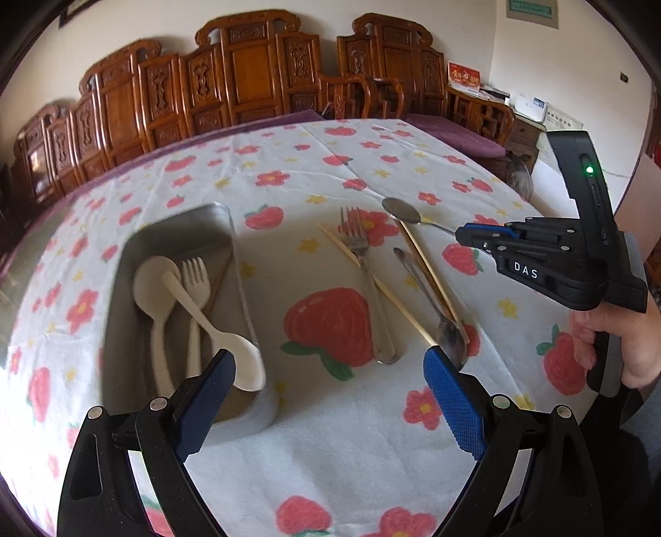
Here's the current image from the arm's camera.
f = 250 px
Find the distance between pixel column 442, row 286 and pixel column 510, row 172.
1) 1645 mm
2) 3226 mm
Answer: 1
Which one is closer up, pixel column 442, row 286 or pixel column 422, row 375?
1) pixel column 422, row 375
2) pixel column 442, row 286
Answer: 1
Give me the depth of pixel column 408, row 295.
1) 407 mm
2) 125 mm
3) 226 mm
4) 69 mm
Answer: 3
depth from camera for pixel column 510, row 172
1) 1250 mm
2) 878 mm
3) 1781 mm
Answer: 1
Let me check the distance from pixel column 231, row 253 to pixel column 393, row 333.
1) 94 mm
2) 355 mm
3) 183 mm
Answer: 3
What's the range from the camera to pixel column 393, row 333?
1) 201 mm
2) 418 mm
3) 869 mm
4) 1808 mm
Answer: 1
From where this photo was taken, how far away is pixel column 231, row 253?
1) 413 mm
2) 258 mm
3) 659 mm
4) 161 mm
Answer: 2
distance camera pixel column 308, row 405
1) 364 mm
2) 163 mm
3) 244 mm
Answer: 2
